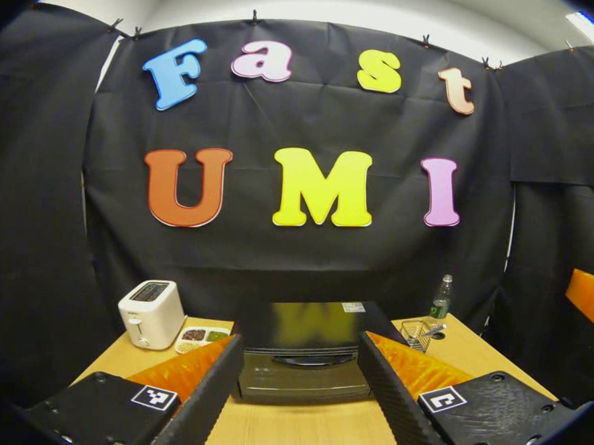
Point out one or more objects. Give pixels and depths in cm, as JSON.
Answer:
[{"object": "toaster", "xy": [150, 313], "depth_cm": 49.5}, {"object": "closed oven", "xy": [303, 350], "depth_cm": 35.0}]

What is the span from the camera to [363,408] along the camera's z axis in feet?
1.16

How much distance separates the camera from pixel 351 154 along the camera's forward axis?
81.8 cm

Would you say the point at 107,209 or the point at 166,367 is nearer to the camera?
the point at 166,367

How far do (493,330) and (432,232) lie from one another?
24.18 inches

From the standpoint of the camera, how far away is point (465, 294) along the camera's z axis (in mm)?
814

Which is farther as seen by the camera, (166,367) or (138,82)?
(138,82)

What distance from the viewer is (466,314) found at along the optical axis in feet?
2.71

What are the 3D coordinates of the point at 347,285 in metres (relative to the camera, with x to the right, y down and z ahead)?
(0.168, 0.243, 0.829)

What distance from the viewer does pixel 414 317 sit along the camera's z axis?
0.85 m

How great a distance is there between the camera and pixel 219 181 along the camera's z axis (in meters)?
0.79

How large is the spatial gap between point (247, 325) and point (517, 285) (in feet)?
3.24

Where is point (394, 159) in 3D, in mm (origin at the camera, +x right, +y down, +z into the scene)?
(338, -254, 825)

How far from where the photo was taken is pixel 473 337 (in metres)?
0.54

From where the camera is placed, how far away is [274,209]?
2.675 feet

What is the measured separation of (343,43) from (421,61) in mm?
344

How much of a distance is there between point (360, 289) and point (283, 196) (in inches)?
17.29

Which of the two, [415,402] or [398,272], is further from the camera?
[398,272]
